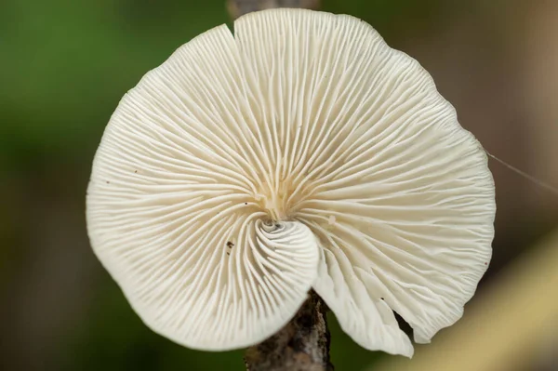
**Question:** Is the width of the mushroom at (290, 188) above 4 centimeters? Reply YES or NO.
**Answer:** NO

**Question:** Estimate the distance between the camera and the mushroom at (290, 188). A rough figure will do. Tell me briefly.
**Answer:** Close to 5 centimeters.

